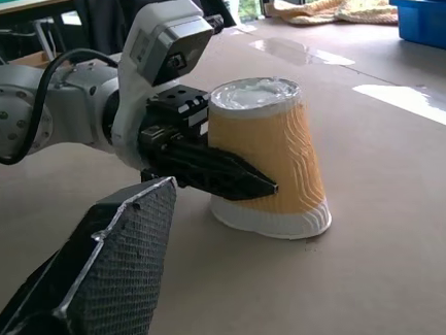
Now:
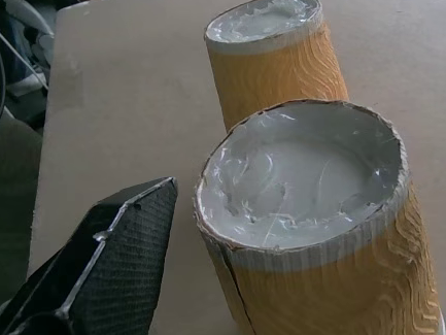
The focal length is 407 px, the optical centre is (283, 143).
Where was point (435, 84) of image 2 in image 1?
[361, 168]
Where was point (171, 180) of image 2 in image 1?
on the gripper
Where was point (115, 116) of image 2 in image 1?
[64, 190]
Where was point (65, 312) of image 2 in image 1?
on the gripper
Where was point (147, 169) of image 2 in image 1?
hidden
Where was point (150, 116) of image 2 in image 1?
[101, 191]
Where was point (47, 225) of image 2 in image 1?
out of view
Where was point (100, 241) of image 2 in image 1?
on the gripper
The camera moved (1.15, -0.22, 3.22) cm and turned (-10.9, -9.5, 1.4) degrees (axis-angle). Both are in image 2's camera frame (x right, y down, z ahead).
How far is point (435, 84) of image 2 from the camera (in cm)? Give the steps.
Same point in image 1: (361, 168)
Lens distortion: small
Without the rotation = (361, 168) rotated by (10.9, 9.5, -1.4) degrees = (435, 87)
Disparity in y = 87 − 84 = 3 px, too small to triangulate
Depth ≈ 25.2 cm
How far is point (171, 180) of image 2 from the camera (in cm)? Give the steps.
Same point in image 1: it moves with the camera, so can't triangulate
Depth ≈ 10.0 cm
